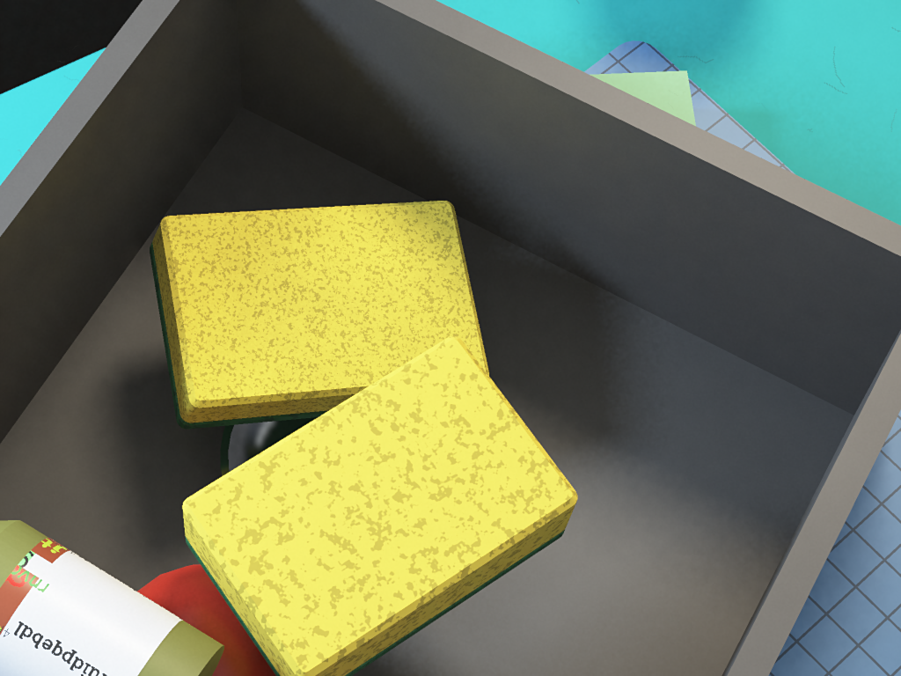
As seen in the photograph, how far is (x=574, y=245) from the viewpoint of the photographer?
2.717ft

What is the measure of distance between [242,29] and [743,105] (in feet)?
0.712

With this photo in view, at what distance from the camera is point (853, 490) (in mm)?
683

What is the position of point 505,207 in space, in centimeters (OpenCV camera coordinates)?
(2.2, -5.1, 83.1)

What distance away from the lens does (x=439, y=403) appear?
0.690 m

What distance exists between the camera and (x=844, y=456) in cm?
68.8

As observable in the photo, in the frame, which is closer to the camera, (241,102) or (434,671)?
(434,671)

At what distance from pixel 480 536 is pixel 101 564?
0.176 m

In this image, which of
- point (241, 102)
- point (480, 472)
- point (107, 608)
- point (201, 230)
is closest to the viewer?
point (107, 608)

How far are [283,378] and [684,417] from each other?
0.164 metres

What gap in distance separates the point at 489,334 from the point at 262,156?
0.121 m

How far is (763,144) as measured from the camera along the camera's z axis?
2.899ft

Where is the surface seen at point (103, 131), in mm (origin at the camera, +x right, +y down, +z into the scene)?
(-122, -73, 747)

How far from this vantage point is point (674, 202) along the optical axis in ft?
2.518

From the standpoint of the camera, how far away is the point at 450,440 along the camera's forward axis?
2.249 ft

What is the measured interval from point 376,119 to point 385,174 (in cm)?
3.7

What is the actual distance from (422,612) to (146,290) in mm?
221

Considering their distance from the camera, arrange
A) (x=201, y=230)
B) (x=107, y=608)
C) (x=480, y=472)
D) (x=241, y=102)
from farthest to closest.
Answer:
(x=241, y=102)
(x=201, y=230)
(x=480, y=472)
(x=107, y=608)

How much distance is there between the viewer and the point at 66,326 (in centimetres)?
80.5

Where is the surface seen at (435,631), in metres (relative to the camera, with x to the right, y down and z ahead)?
(-0.005, 0.107, 0.776)

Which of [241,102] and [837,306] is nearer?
[837,306]

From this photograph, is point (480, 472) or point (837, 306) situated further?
point (837, 306)

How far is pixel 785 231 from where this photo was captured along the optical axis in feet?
2.448
